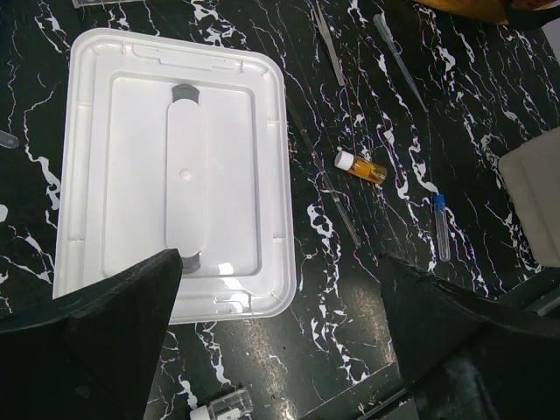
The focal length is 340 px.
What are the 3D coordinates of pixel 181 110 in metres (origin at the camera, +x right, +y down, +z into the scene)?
(-0.107, -0.110, 0.364)

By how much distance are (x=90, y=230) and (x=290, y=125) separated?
24.2 centimetres

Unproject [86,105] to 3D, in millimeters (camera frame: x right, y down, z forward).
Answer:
(-189, -104, 327)

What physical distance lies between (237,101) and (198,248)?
6.82 inches

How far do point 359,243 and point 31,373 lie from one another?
0.369 metres

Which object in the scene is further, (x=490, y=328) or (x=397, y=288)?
(x=397, y=288)

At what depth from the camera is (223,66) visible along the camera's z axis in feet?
1.248

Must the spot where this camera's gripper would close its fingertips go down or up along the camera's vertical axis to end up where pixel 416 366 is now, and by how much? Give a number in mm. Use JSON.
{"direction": "down", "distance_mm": 29}

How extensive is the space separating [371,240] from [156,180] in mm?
253

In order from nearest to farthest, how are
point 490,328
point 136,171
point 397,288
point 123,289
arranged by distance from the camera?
point 490,328, point 123,289, point 397,288, point 136,171

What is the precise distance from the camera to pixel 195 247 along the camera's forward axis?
34.1cm

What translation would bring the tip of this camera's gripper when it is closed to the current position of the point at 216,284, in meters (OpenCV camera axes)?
(-0.062, 0.051, 0.187)

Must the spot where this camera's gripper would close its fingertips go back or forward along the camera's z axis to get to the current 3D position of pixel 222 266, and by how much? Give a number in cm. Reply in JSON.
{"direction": "forward", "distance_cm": 19.6}

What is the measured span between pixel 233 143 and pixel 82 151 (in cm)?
14.7

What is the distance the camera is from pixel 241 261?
35.3 cm

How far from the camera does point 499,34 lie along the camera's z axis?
0.573 m

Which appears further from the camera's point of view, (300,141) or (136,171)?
(300,141)

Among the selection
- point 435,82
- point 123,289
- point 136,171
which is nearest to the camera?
point 123,289

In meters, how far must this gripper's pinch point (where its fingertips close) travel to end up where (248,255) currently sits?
0.211

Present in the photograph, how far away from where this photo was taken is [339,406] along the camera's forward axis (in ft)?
1.197

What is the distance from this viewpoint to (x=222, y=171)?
366 millimetres

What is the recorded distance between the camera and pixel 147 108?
353 mm

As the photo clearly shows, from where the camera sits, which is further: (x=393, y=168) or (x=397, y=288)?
(x=393, y=168)

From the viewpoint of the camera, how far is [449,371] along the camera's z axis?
0.086 metres

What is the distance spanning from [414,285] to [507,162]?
18.98 inches

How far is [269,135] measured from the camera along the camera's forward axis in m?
0.387

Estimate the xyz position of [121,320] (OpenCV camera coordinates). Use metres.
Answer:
(-0.045, 0.030, 0.095)
